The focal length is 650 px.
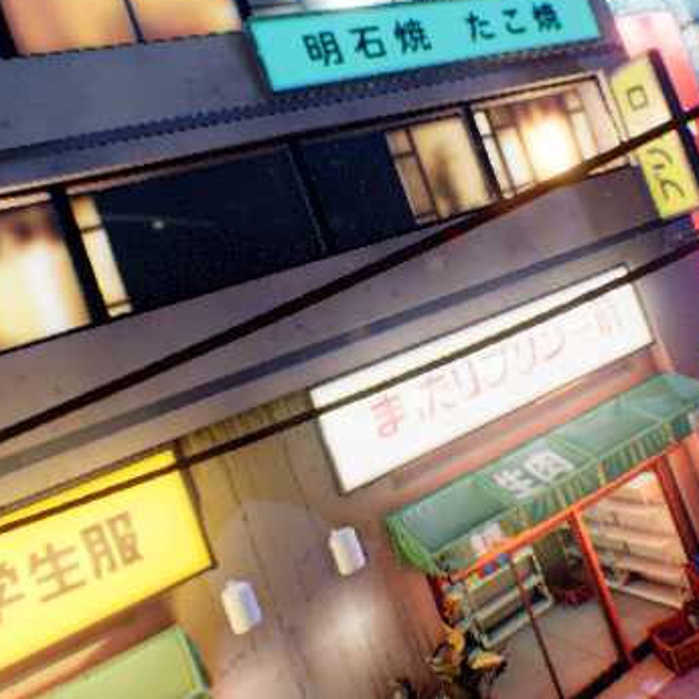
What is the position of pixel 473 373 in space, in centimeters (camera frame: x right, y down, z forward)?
(168, 30, 860)

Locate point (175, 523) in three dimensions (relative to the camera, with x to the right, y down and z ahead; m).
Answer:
(-1.79, 1.80, 7.21)

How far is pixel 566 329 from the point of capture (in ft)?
30.2

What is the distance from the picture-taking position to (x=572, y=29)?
965cm

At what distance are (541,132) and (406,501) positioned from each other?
6.21 metres

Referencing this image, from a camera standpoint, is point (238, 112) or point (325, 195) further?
point (325, 195)

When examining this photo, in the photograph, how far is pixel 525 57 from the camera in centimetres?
937

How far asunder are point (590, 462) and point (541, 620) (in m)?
4.61

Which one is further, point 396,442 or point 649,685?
point 649,685

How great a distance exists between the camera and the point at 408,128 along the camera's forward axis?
9.24 metres

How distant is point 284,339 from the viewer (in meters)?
7.67

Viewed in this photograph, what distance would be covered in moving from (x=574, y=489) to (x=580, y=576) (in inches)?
198

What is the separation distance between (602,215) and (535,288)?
1.82m

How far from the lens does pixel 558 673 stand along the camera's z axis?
9.83 metres

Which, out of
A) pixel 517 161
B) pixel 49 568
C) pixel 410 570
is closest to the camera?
pixel 49 568

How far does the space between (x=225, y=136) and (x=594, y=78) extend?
6235 mm

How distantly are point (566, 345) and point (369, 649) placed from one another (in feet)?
15.6

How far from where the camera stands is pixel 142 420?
7.07 meters

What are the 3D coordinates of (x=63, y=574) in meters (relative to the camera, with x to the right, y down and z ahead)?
(-2.75, 2.15, 6.82)

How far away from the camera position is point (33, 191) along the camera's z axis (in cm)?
703

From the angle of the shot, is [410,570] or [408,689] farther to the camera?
[410,570]

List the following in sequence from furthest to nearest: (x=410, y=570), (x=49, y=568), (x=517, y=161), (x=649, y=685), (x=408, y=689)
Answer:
1. (x=517, y=161)
2. (x=649, y=685)
3. (x=410, y=570)
4. (x=408, y=689)
5. (x=49, y=568)

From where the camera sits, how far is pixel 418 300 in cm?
831
